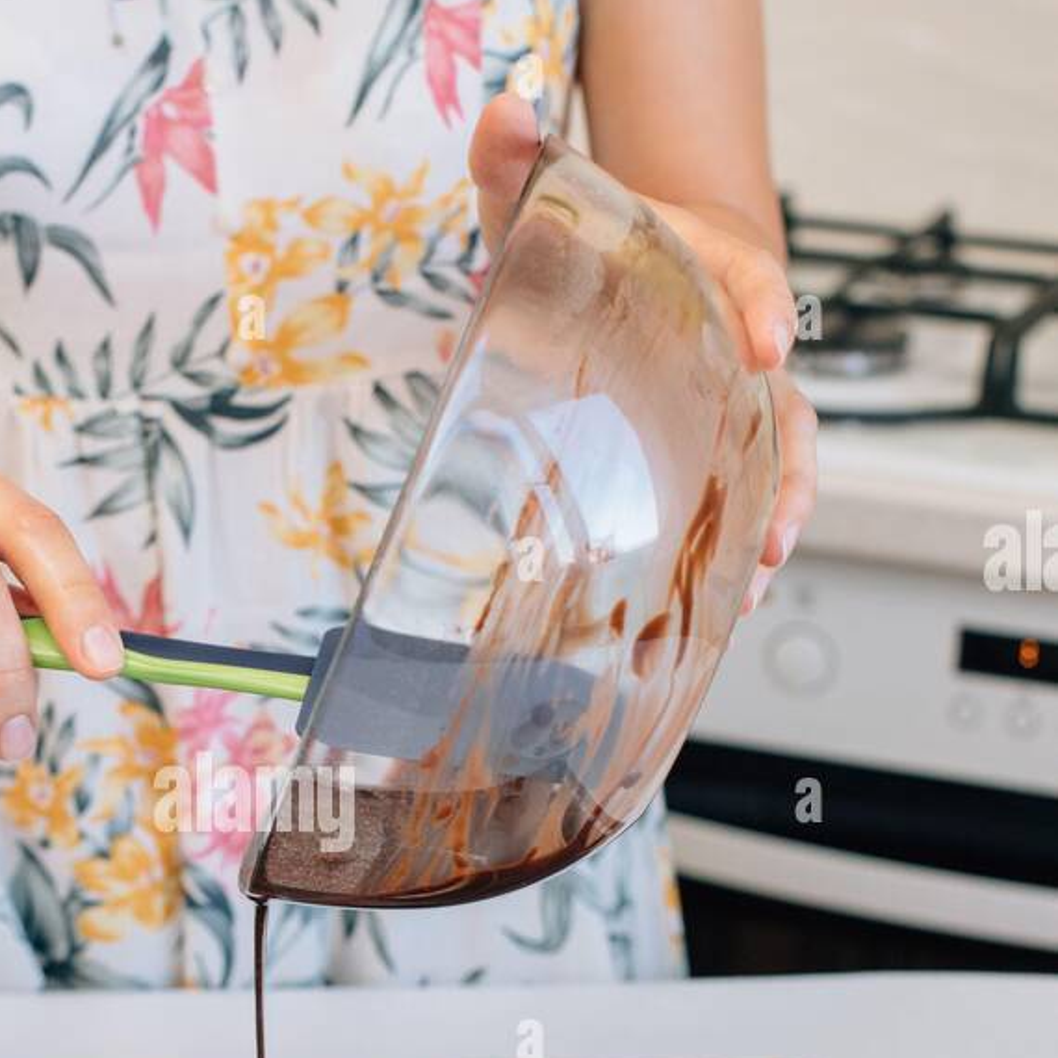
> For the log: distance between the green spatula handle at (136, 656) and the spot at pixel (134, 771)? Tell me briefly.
Looks like 0.60 metres.
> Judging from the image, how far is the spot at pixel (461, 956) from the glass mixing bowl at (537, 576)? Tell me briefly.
Roughly 0.67 metres.
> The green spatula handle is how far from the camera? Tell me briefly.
Roughly 1.26 metres from the viewpoint.
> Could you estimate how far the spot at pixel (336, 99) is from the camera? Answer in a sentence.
The camera is 1.80 metres from the spot at pixel (336, 99).
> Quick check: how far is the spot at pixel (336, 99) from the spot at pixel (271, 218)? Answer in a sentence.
They're about 0.06 metres apart.
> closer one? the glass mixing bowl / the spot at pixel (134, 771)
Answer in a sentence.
It looks like the glass mixing bowl is nearer.
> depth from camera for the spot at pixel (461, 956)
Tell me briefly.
Roughly 1.87 metres.
